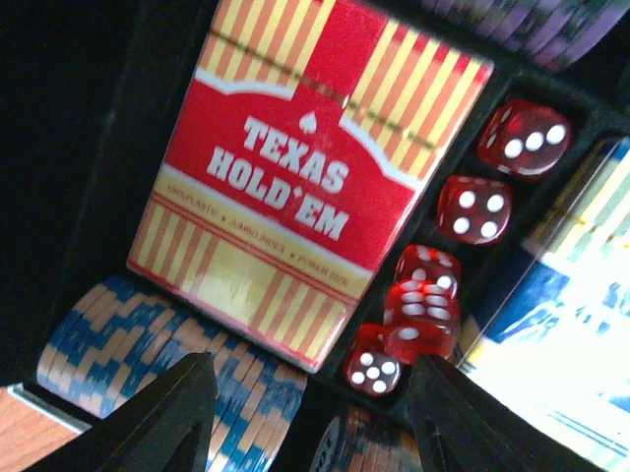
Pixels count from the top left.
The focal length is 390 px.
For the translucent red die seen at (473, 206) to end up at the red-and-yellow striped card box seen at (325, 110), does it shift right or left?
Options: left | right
left
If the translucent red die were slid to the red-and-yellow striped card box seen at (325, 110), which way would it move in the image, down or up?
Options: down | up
up
